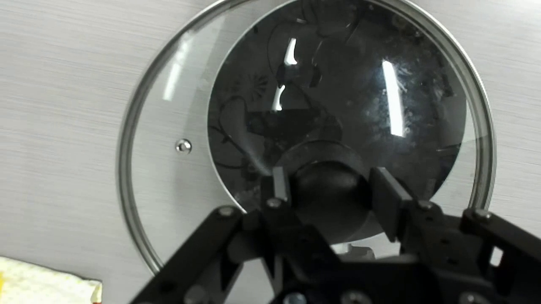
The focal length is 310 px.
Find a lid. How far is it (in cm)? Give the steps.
Pixel: (305, 73)
Edges: (118, 150), (480, 80)
Size in pixels = √((480 − 118)² + (150 − 80)²) = 369 px
Actual size ≈ 24.0 cm
Distance from the camera = focal length × actual size ÷ size in pixels = 310 × 24.0 ÷ 369 = 20.2 cm
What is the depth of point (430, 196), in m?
0.222
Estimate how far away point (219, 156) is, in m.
0.219
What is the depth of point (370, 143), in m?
0.216
